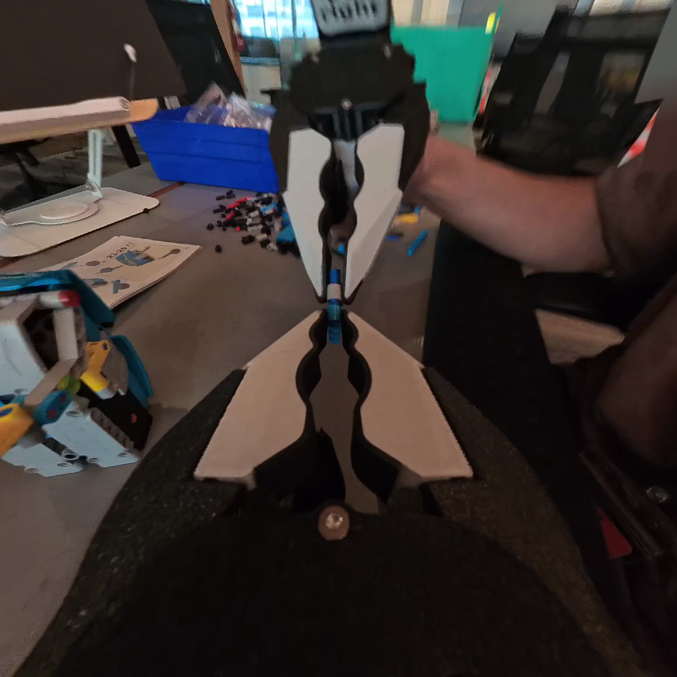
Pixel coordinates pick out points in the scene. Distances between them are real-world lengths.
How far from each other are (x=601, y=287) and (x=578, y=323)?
4.271 feet

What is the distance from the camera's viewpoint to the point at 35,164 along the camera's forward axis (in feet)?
6.105

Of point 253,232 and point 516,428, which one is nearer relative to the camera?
point 516,428

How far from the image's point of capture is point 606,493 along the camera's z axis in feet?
0.717

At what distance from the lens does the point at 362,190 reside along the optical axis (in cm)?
15.0

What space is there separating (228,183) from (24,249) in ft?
1.057

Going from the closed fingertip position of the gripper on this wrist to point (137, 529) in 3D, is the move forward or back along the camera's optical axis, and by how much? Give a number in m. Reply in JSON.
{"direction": "back", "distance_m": 0.099}

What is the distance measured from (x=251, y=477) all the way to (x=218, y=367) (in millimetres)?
197

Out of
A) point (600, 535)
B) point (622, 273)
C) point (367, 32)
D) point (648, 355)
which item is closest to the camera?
point (600, 535)

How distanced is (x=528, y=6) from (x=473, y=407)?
21.315 feet

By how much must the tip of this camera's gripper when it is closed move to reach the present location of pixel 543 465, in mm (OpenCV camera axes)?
(121, 89, 15)

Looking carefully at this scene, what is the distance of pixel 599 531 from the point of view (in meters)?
0.145

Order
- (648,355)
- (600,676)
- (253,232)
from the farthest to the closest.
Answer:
(253,232)
(648,355)
(600,676)

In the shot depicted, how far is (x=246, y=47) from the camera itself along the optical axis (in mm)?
4125

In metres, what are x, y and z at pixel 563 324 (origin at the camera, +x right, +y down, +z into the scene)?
(1.054, -0.065, 1.332)

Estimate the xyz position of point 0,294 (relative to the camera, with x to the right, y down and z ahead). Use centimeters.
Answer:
(-15.7, -2.0, 13.2)

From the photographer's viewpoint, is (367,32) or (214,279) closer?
(367,32)

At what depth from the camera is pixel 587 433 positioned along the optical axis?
0.823 feet

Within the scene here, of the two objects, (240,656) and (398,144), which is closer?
(240,656)

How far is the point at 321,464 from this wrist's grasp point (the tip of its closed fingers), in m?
0.103

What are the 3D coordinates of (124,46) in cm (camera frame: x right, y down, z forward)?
(-29.3, -39.9, 38.9)

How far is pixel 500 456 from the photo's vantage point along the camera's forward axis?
0.067 m

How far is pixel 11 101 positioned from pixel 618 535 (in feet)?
2.270

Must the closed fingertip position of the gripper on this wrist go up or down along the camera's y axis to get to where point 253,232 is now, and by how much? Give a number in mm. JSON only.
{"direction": "up", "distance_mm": 143}

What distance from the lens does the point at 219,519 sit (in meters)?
0.052

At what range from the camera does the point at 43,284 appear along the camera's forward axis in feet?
0.434

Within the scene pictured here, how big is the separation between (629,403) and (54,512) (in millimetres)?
403
